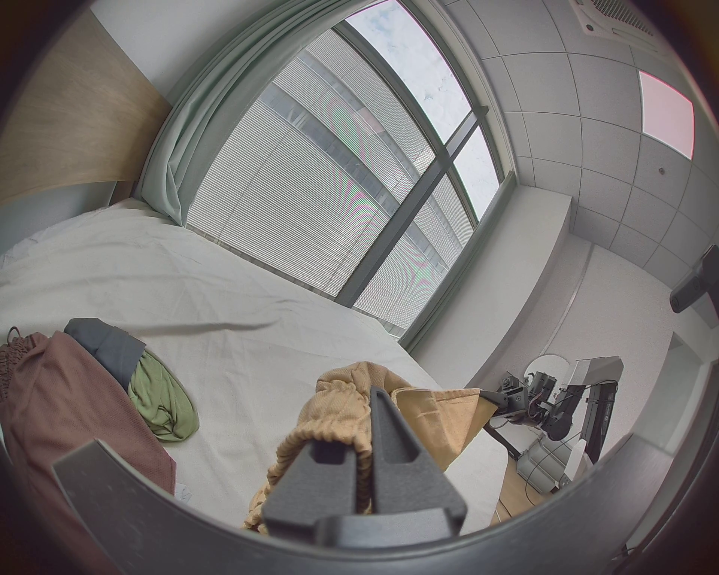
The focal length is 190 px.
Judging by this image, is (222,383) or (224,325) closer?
(222,383)

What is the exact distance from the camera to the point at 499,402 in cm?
29.3

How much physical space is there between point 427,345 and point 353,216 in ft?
5.31

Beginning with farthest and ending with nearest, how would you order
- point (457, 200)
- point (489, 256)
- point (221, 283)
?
1. point (489, 256)
2. point (457, 200)
3. point (221, 283)

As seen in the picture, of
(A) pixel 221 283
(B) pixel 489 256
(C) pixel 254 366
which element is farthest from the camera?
(B) pixel 489 256

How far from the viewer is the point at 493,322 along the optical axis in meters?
1.75

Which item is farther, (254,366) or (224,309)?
(224,309)

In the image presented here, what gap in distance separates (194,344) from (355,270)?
134.5 centimetres

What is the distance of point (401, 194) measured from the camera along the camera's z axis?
152.8cm

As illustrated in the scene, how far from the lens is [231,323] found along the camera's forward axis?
1.599 ft

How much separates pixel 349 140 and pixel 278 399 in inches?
56.12

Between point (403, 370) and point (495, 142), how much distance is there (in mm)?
2749

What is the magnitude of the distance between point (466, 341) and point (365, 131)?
2.11 m

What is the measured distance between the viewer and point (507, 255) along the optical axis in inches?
74.07

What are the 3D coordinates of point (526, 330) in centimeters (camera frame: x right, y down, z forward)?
(214.8, 54.5, 196.9)

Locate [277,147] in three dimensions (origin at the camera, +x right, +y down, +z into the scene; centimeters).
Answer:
(-45.9, -79.4, 89.8)

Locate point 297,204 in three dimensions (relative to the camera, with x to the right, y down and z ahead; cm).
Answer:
(-38.3, -51.8, 112.1)

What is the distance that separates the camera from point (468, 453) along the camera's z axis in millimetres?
552

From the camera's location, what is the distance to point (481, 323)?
6.007ft

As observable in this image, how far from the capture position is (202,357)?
0.33 metres

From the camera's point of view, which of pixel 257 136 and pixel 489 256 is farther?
pixel 489 256

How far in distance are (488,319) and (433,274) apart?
766mm

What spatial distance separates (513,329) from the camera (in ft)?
5.80
